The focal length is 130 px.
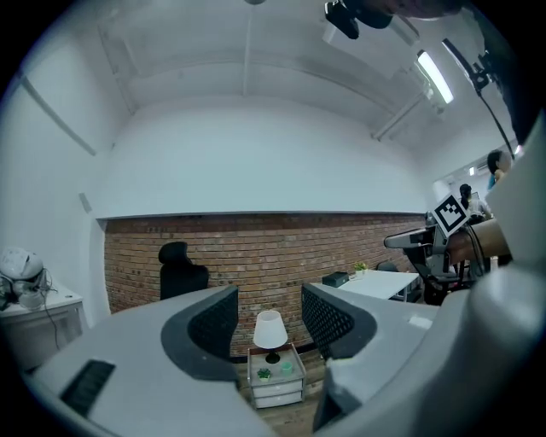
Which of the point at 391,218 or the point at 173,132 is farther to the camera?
the point at 391,218

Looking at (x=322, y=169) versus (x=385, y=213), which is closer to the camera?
(x=322, y=169)

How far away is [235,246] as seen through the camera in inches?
43.20

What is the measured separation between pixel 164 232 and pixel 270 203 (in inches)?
40.21

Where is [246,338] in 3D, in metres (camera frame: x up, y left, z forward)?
(-1.075, 0.234, 0.925)

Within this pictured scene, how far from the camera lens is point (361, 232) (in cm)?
138.0

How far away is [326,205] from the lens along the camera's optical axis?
118.9 centimetres

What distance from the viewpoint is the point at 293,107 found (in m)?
1.455

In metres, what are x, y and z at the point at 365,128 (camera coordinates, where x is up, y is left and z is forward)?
(1.639, -1.649, 1.724)

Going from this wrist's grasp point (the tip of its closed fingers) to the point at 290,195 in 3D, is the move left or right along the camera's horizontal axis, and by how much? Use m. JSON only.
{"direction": "right", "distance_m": 0.150}

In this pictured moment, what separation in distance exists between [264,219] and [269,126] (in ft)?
3.474

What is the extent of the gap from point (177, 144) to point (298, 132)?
52.25 inches

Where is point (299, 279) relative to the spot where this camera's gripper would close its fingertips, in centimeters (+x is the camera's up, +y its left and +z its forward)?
(-49.8, -24.4, 102.3)

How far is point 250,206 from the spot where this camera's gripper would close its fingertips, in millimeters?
969

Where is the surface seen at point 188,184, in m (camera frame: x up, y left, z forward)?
(0.308, 0.723, 0.986)

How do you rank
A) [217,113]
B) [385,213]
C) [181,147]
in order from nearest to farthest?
[181,147]
[217,113]
[385,213]

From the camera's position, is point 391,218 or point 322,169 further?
point 391,218

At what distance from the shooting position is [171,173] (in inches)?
38.34

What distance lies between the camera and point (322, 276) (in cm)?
117.8

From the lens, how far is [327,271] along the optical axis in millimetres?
1197

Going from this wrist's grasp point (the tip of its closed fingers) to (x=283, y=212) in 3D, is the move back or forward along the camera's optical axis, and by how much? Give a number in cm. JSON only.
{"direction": "forward", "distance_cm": 100.8}

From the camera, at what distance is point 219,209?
99.6 centimetres

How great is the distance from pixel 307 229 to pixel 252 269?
0.648 m

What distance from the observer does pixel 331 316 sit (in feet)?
0.236

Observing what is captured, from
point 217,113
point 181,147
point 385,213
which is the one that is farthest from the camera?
point 385,213

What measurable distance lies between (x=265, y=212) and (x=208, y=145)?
88.2 cm

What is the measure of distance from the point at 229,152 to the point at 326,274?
152.6 cm
